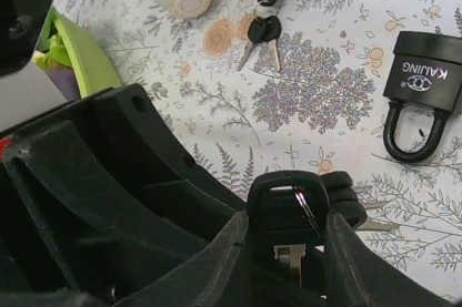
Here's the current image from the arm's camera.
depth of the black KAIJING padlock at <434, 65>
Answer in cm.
28.6 centimetres

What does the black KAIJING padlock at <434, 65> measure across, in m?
0.052 metres

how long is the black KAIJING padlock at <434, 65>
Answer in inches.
3.4 inches

